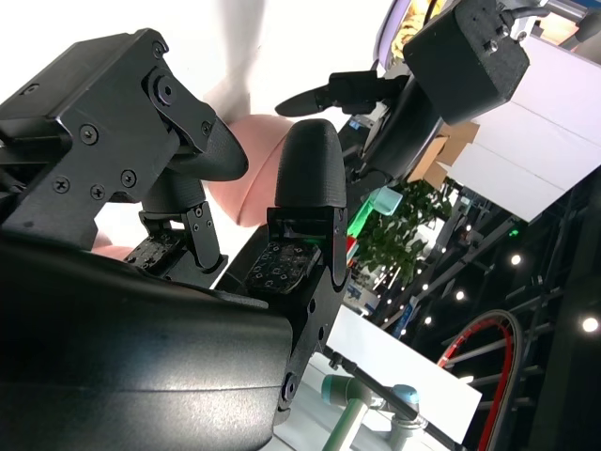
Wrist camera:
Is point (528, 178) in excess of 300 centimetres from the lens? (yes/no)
No.
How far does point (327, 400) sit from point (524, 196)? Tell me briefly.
Somewhere around 175 centimetres.
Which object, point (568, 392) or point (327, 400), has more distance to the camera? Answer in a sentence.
Point (568, 392) is further.
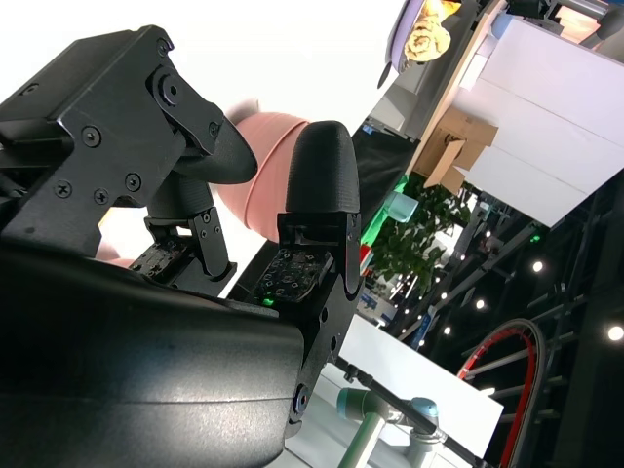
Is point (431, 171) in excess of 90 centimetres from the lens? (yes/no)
Yes.
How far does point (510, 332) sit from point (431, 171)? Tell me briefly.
Somewhere around 315 centimetres.
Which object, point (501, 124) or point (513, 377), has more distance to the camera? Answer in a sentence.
Point (513, 377) is further.
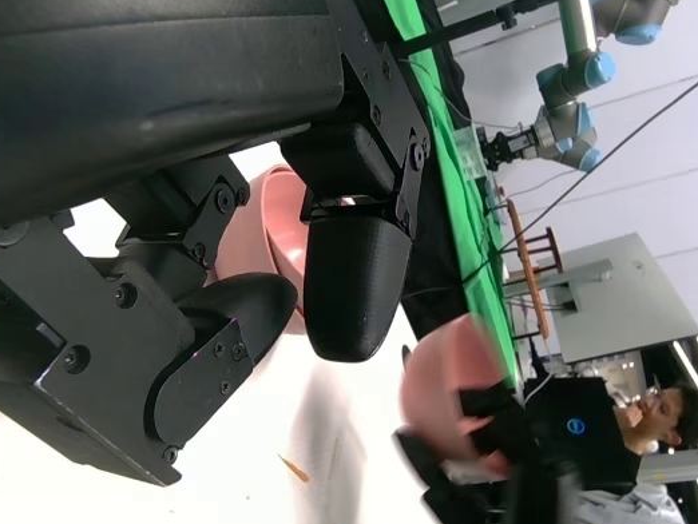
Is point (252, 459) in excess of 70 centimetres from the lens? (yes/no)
No.
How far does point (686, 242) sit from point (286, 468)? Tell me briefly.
Somewhere around 260 centimetres.
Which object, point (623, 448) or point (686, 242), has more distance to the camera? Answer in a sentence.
Point (686, 242) is further.
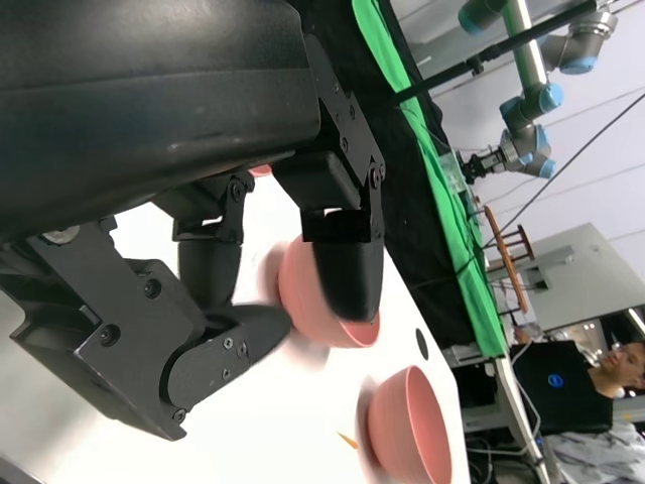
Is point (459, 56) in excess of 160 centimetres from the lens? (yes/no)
Yes.
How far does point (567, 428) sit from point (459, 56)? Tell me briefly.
Somewhere around 172 centimetres.
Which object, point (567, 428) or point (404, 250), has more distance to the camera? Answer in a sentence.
Point (567, 428) is further.
